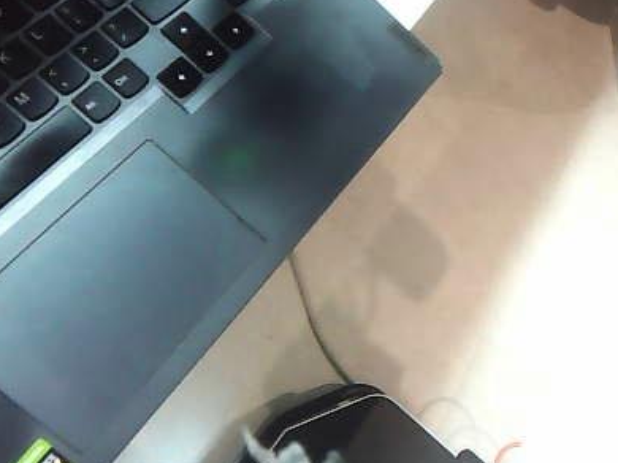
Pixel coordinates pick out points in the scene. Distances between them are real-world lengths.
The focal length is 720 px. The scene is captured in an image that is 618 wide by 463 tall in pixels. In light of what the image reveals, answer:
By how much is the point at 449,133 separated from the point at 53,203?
3.630ft

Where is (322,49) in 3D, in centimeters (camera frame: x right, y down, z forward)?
(0.7, -10.1, 39.6)

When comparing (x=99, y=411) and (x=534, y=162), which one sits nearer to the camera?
(x=99, y=411)

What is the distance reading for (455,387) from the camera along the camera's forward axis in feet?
4.019

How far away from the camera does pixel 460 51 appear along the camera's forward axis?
1413 mm

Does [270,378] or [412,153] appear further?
[412,153]

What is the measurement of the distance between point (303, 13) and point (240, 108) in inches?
2.84

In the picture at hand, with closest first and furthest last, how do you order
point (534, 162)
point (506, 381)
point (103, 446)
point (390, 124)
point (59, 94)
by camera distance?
point (103, 446) → point (59, 94) → point (390, 124) → point (506, 381) → point (534, 162)

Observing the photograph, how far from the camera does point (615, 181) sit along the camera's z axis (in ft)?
4.792

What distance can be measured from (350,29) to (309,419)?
2.383 ft

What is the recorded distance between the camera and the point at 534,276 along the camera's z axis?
4.379 ft

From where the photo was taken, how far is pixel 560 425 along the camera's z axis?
41.0 centimetres

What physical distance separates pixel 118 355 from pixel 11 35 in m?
0.154

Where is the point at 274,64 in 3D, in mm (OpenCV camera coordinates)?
(-18, -89, 384)

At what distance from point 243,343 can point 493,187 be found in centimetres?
56.8

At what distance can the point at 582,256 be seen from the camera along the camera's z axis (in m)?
1.384

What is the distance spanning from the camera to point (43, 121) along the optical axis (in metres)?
0.338

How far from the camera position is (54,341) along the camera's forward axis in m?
0.315

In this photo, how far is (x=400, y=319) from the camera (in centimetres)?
122.3

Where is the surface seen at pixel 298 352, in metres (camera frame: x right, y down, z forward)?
(-0.015, 0.190, 1.151)

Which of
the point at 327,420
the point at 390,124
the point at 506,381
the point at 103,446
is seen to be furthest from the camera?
the point at 506,381

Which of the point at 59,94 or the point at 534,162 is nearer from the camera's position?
the point at 59,94

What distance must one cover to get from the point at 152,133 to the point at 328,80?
0.330 feet
